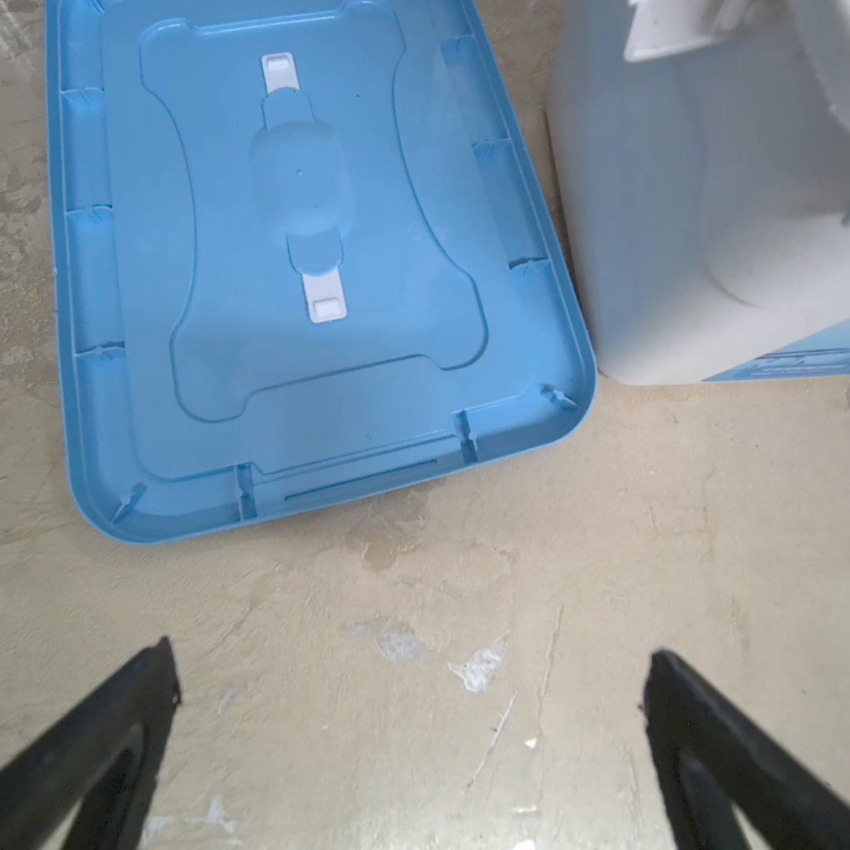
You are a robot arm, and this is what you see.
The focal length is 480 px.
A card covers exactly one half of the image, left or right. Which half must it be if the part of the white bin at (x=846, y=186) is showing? left
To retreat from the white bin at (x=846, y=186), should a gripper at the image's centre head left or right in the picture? left
